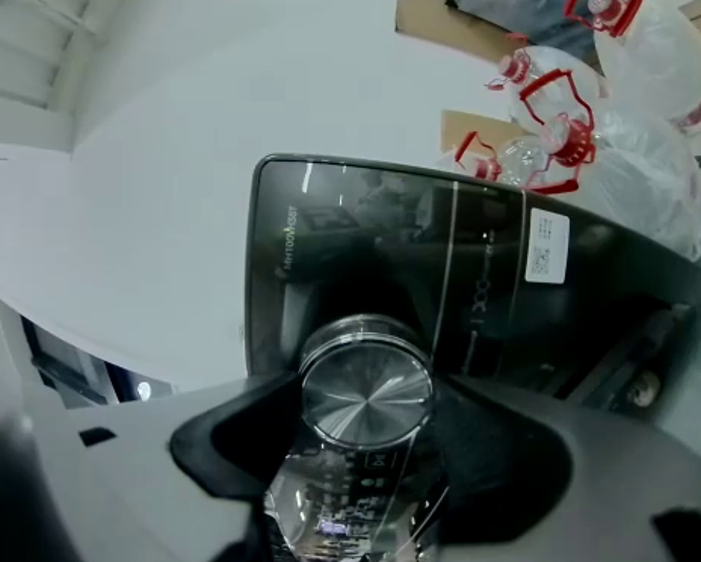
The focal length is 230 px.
How far is the spot at (407, 345) from me, looking through this camera in cm?
=> 8.7 cm
How far is the chrome dial at pixel (363, 392) from me, looking through this camera in cm?
=> 8.9 cm
How far is the spot at (538, 361) from me, looking through this camera in cm?
=> 10.7 cm
How far is the spot at (342, 247) from me, looking through this camera in cm?
=> 9.7 cm
How far is the spot at (408, 396) from me, looking through this camera in cm?
=> 8.8 cm
How far is the spot at (369, 186) from me, looking through this camera in cm?
=> 9.2 cm
Could you estimate how far the spot at (532, 265) is from the camera in cm?
=> 9.5 cm
At what distance from the camera does the spot at (333, 256) appear in cm?
=> 9.8 cm
